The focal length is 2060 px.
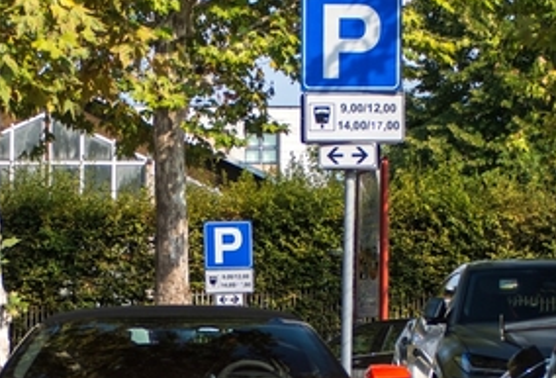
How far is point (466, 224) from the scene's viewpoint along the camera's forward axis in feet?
116

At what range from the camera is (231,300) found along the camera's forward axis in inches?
1005

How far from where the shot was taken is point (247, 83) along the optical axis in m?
30.3

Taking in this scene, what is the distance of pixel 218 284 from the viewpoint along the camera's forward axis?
24957 mm

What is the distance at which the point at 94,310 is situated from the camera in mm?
11900

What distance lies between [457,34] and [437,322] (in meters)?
45.5

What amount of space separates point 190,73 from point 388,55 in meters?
15.5

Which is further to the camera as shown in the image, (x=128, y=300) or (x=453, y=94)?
(x=453, y=94)

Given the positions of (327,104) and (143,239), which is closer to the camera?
(327,104)

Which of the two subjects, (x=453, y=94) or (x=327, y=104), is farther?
(x=453, y=94)

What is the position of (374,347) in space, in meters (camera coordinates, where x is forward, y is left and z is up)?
(20.70, -0.97, -1.59)

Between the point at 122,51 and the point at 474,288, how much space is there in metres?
3.52

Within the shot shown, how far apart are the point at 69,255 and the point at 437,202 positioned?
20.8ft

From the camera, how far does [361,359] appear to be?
2055 cm

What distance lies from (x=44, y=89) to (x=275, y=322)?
11.7 feet

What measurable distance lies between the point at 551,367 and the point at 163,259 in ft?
64.4

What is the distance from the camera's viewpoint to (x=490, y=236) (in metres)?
35.5

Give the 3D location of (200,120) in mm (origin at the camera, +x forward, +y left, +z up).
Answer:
(29743, 1116, 990)

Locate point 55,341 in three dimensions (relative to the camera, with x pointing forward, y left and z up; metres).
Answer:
(11.20, 1.21, -0.83)

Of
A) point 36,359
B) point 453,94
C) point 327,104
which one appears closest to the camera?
point 36,359

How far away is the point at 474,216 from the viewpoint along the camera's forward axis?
35402 millimetres

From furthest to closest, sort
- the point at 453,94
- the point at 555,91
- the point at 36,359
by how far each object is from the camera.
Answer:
1. the point at 453,94
2. the point at 555,91
3. the point at 36,359

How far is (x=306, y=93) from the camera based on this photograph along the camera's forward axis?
13237mm
